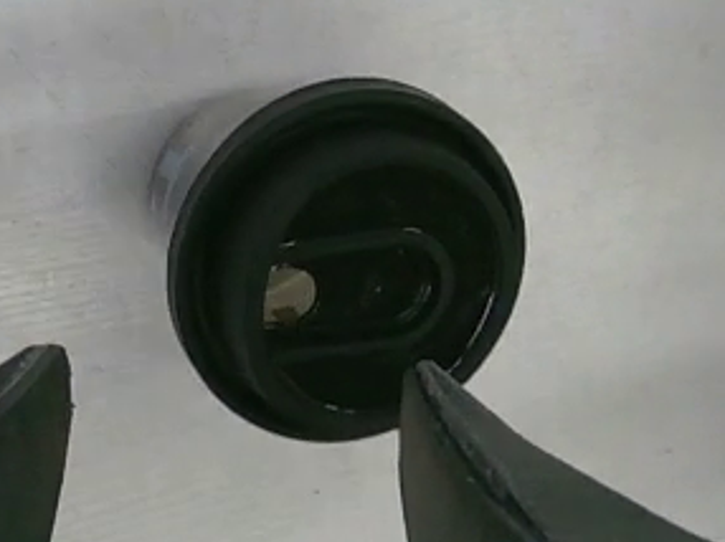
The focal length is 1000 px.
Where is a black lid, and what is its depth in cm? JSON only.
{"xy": [346, 252], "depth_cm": 22.1}
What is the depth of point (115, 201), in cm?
31.9
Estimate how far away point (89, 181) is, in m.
0.314
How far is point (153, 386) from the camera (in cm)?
33.9
